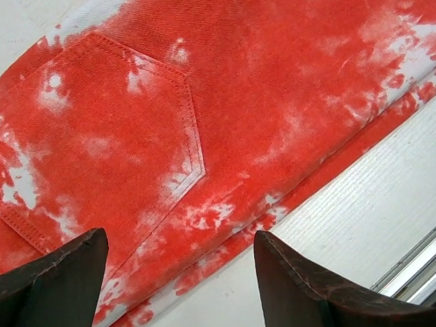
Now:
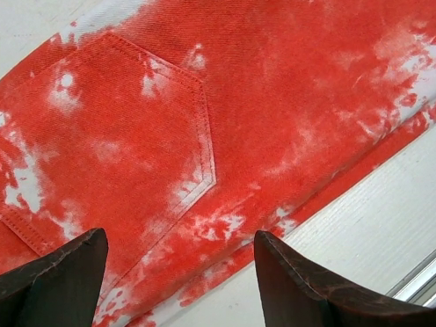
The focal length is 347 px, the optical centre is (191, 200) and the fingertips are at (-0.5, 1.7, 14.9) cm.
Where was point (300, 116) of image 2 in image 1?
[287, 104]
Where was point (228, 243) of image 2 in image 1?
[219, 231]
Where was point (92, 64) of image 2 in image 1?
[79, 64]
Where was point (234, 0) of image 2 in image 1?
out of view
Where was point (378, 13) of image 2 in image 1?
out of view
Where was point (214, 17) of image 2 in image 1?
[195, 10]
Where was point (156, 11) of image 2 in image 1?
[137, 9]
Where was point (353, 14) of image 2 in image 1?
out of view
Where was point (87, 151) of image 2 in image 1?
[78, 148]
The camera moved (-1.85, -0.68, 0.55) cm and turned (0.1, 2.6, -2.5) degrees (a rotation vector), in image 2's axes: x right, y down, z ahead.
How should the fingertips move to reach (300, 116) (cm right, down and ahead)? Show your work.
Match in image 1: (287, 104)
Lens distortion: small
With the camera's turn undone = (287, 104) rotated by (-0.1, -2.6, 2.5) degrees = (274, 110)
Disparity in x = 274 − 300 = -26 px
Pixels from centre = 274 − 191 = 83 px
Depth = (focal length × move right − pixels from centre × move ahead) / disparity = (347 × (-1.85) − 83 × 0.55) / (-26) = (-641.95 − 45.65) / (-26) = -687.6 / (-26) = 26.4 cm
Right of the camera = (x − centre x) × depth / focal length = (300 − 191) × 26.4 / 347 = 8.3 cm
Down from the camera = (y − centre y) × depth / focal length = (116 − 200) × 26.4 / 347 = -6.4 cm
From the fingertips = (right, down, depth) − fingertips = (8.3, -6.4, 26.4) − (-0.5, 1.7, 14.9) = (8.8, -8.1, 11.5) cm
Is that point where the fingertips would close? no
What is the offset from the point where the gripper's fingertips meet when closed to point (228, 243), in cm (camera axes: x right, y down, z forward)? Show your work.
Match in image 1: (219, 231)
Lens distortion: small
With the camera's turn undone = (219, 231) rotated by (-0.1, -2.6, 2.5) degrees = (202, 232)
Disparity in x = 202 − 228 = -26 px
Pixels from centre = 202 − 191 = 11 px
Depth = (focal length × move right − pixels from centre × move ahead) / disparity = (347 × (-1.85) − 11 × 0.55) / (-26) = (-641.95 − 6.05) / (-26) = -648 / (-26) = 24.9 cm
Right of the camera = (x − centre x) × depth / focal length = (228 − 191) × 24.9 / 347 = 2.7 cm
Down from the camera = (y − centre y) × depth / focal length = (243 − 200) × 24.9 / 347 = 3.1 cm
From the fingertips = (right, down, depth) − fingertips = (2.7, 3.1, 24.9) − (-0.5, 1.7, 14.9) = (3.2, 1.4, 10.0) cm
Is that point where the fingertips would close? no
